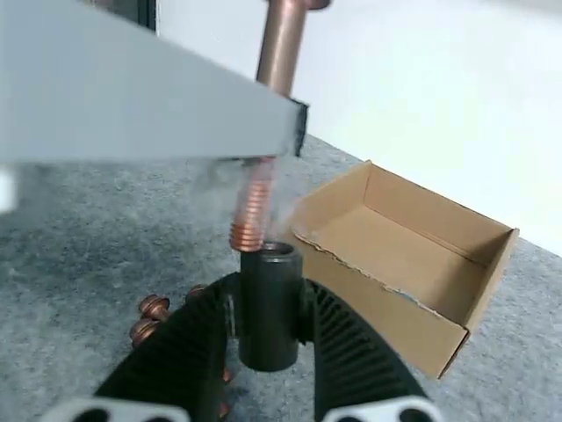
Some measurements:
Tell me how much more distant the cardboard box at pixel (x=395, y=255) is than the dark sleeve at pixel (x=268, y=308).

It's 9.6 inches deeper.

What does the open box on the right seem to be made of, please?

It seems to be made of brown cardboard.

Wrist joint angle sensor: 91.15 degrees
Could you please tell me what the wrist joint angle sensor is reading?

91.15 degrees

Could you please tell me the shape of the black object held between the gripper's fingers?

It is shaped like a cylinder.

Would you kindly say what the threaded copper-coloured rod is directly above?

The threaded rod is directly above the black part held by the gripper.

